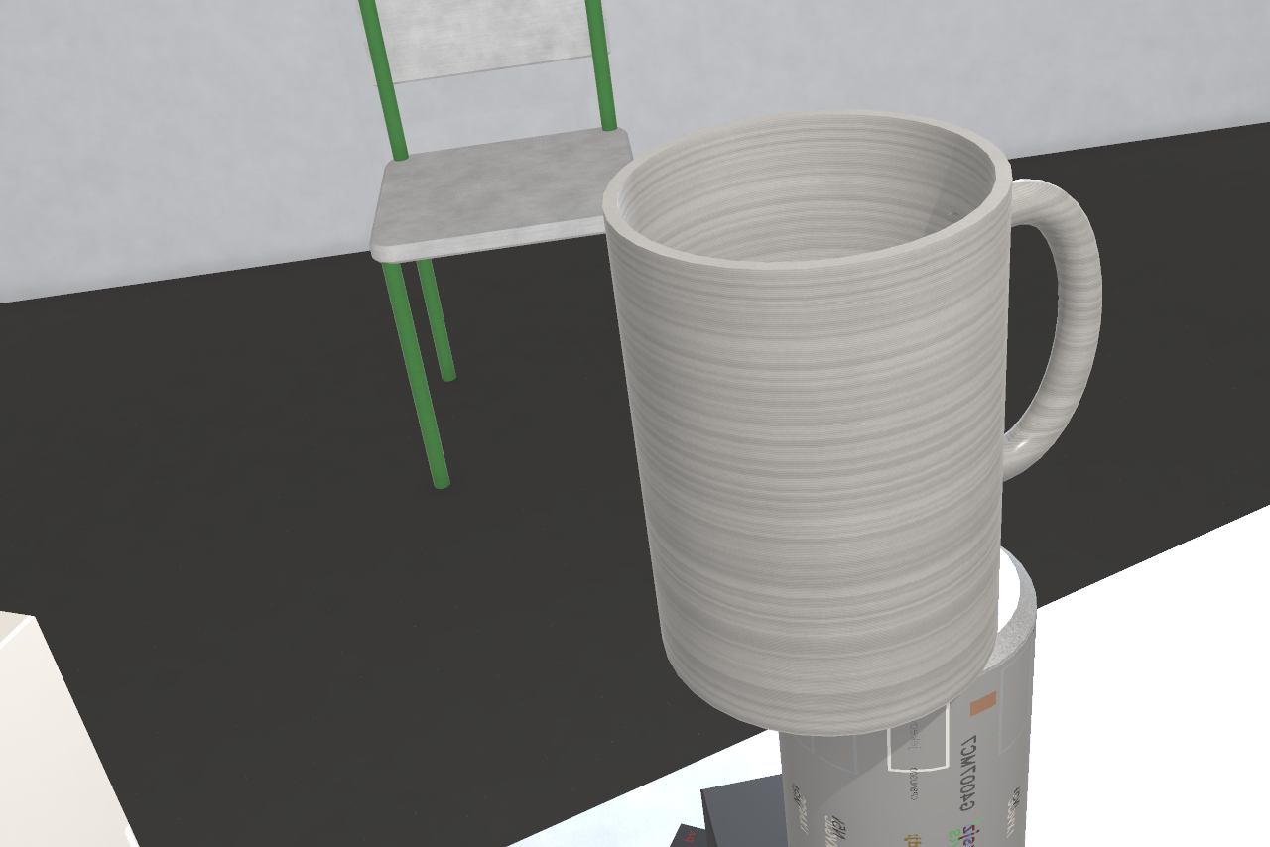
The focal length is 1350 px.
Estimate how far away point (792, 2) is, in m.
3.041
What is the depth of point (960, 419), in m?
0.262
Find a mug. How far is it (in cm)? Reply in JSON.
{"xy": [833, 403], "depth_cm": 25.0}
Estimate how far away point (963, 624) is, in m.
0.291
